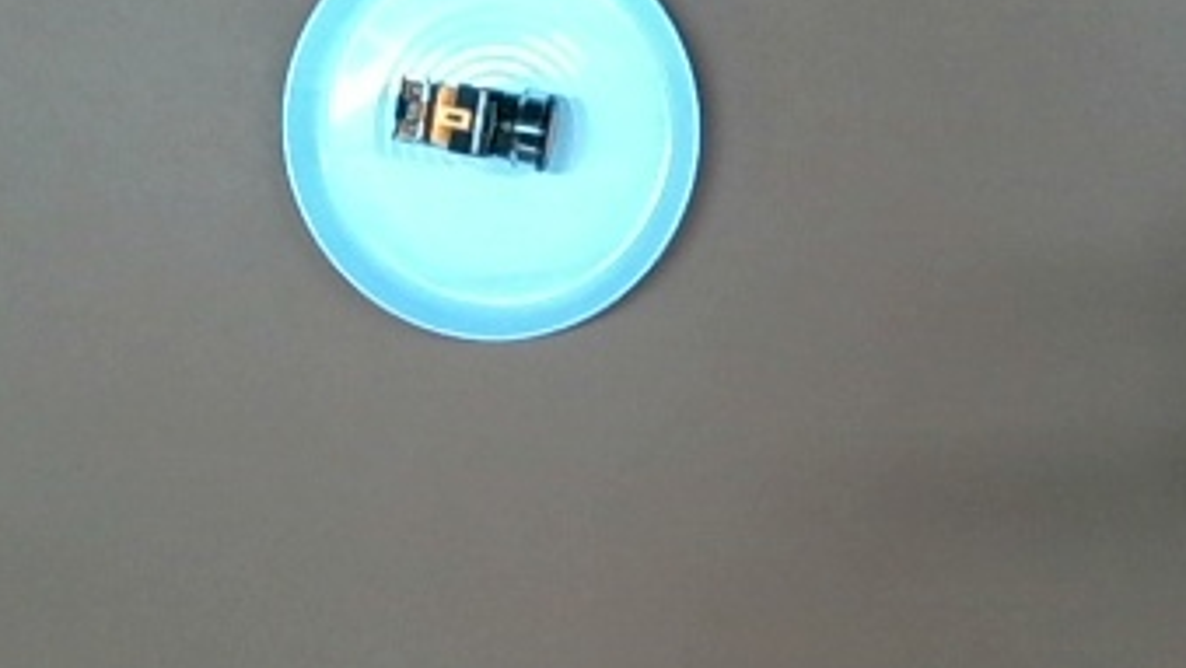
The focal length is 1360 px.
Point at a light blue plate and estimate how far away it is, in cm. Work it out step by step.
Position in the image: (491, 250)
Edge pixels: (285, 129), (697, 129)
Apparent span = 697 − 285 = 412 px
Actual span ≈ 18.4 cm
Distance = focal length × actual span ÷ apparent span = 1360 × 18.4 ÷ 412 = 60.7 cm
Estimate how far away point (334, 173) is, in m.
0.612
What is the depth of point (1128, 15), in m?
0.591
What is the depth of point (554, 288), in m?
0.618
